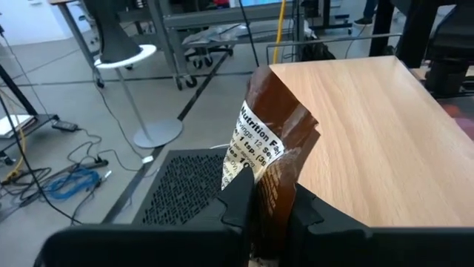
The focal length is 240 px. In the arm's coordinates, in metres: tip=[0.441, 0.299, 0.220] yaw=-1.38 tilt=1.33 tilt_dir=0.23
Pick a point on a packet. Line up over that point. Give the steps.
Packet: at (275, 136)
Going straight down, the gripper lands at: (261, 177)
Gap right in the picture ≈ 0.009 m
Gap up in the picture ≈ -0.002 m
Picture right, in the arm's axes = (cos(yaw), sin(yaw)) = (cos(-1.38), sin(-1.38)) = (0.190, -0.982)
Picture up, in the arm's axes = (-sin(yaw), cos(yaw)) = (0.982, 0.190)
Move = gap right × picture right + gap up × picture up = 0.009 × (0.190, -0.982) + (-0.002) × (0.982, 0.190) = (0.000, -0.009) m
Target = tip + move = (0.441, 0.299) + (0.000, -0.009) = (0.441, 0.290) m
Length of the move = √(0.000² + (-0.009)²) = 0.009 m
Lined up to begin with (within 0.02 m)? 0.009 < 0.02, so yes
